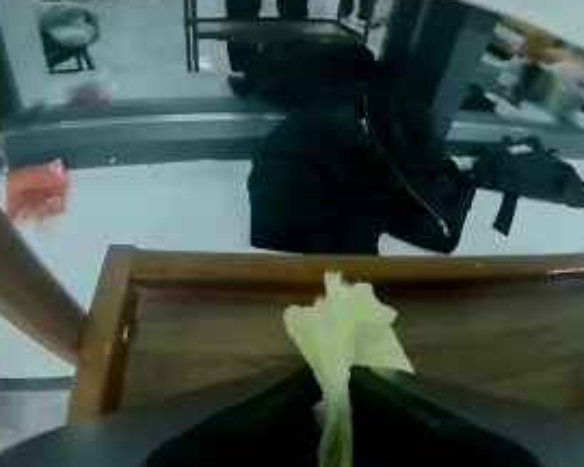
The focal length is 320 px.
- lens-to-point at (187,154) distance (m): 0.602
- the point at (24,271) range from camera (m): 0.076
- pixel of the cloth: (338,366)
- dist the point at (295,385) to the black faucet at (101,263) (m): Not in this picture
